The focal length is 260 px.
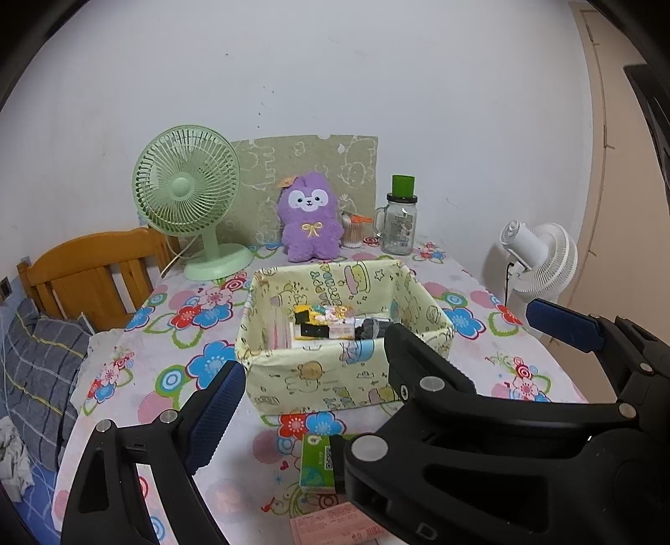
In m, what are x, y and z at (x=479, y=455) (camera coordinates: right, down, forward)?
(0.032, 0.037, 0.043)

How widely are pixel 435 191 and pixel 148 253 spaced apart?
84.9 cm

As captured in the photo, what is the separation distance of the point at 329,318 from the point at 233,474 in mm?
207

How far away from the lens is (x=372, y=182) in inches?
25.30

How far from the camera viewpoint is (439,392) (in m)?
0.061

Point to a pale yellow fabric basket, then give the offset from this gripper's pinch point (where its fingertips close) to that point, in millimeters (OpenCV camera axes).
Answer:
[335, 377], offset (-1, 39, 86)

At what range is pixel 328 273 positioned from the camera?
0.331m

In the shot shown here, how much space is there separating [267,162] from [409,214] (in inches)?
14.60

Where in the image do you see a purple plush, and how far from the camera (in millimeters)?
[310, 218], 546 millimeters

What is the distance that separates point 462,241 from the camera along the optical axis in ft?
2.532

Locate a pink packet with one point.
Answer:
[335,524]

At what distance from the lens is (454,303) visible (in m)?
0.425

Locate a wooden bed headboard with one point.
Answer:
[92, 272]

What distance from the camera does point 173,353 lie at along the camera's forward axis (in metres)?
0.318

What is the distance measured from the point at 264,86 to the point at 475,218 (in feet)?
2.422

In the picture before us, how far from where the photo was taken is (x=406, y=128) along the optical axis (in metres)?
0.572

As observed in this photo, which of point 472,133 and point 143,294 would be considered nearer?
point 472,133

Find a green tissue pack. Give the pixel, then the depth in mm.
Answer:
(318, 461), 183 mm

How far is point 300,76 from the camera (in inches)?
18.14

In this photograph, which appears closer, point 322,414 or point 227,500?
point 227,500

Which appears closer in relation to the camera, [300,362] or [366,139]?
[300,362]

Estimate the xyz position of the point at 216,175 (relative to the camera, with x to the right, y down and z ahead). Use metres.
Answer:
(-0.212, -0.206, 0.384)

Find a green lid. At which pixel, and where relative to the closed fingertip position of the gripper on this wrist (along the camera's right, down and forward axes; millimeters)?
(403, 186), offset (146, -271, 395)
